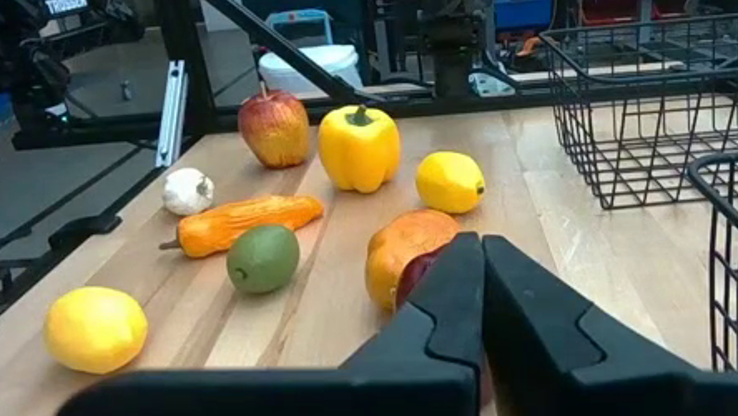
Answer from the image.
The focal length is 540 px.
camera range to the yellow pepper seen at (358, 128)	51 cm.
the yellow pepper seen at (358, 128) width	8 cm.
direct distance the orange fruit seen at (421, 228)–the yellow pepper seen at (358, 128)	18 cm.
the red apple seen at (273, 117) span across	7 cm.
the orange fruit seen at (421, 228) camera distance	36 cm.
